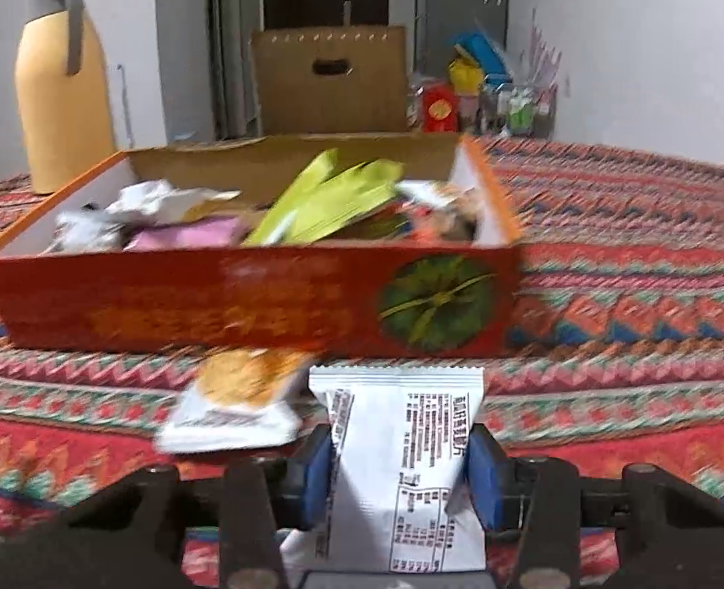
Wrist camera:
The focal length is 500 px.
Input: Locate any box and estimate the distance from the camera (cm). Answer NOT_FOUND if you can't see it.
Output: (240, 298), 24.5 cm
Input: Locate the cloth with one point. Answer NOT_FOUND if you can't see it.
Output: (667, 318)
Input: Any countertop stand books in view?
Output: No.
Input: Where in the image do you see a white packet, and how far from the camera (in cm)? Answer NOT_FOUND if you can't see it.
Output: (407, 459), 12.8 cm
